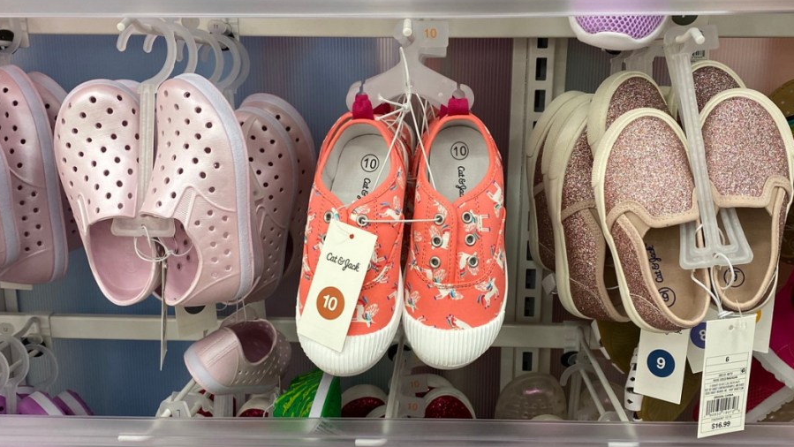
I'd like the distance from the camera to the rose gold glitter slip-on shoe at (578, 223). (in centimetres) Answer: 54.8 cm
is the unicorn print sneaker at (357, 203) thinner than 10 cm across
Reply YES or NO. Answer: YES
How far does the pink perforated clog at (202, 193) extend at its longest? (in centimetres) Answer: 15.6 cm
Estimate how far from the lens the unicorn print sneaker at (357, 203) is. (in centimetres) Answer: 49.8 cm
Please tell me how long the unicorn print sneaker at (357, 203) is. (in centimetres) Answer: 17.9 cm
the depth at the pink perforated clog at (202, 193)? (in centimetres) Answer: 51.4 cm
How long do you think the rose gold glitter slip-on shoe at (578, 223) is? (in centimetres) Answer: 16.2 cm
